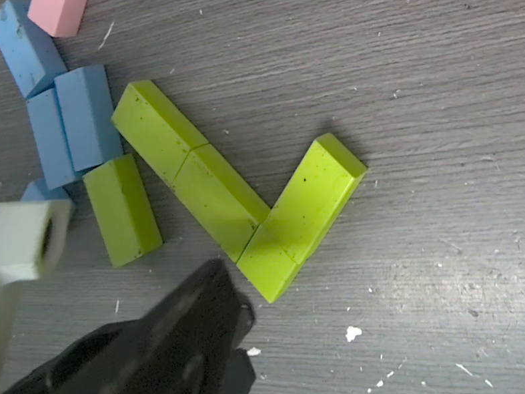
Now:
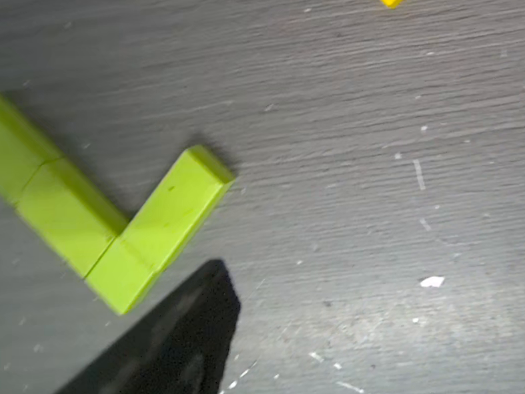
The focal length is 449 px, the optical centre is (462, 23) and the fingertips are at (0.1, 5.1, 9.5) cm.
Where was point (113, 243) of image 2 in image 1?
[257, 231]
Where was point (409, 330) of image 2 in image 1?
out of view
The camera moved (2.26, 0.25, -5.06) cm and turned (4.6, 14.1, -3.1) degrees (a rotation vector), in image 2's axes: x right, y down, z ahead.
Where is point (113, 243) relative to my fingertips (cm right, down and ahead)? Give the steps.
Match in image 1: (257, 231)
Lens distortion: small
Without the rotation = (257, 231) rotated by (-4.6, -14.1, 3.1) degrees = (73, 301)
Disparity in y = 301 − 243 = 58 px
Pixels from centre = 301 − 23 = 278 px
Depth = (focal length × move down − pixels from centre × move ahead) / disparity = (449 × 0.25 − 278 × (-5.06)) / 58 = (112.25 − (-1406.68)) / 58 = 1518.93 / 58 = 26.2 cm
Right of the camera ≈ -20.4 cm
Down from the camera ≈ 12.0 cm
Offset = (right, down, depth) − fingertips = (-20.4, 12.0, 26.2) − (0.1, 5.1, 9.5) = (-20.5, 6.9, 16.7) cm
Would the fingertips close on that exact spot? no
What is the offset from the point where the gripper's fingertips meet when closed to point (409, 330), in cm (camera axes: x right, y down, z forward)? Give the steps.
Match in image 1: out of view, so can't triangulate
Depth ≈ 25.6 cm
Right of the camera ≈ -3.0 cm
Down from the camera ≈ 16.3 cm
Offset = (right, down, depth) − fingertips = (-3.0, 16.3, 25.6) − (0.1, 5.1, 9.5) = (-3.1, 11.2, 16.1) cm
Would the fingertips close on that exact spot? no
